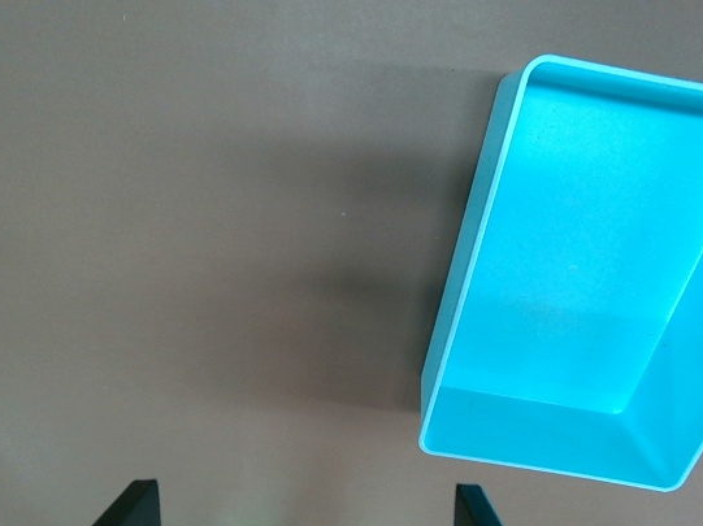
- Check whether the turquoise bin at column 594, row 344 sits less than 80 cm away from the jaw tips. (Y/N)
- Y
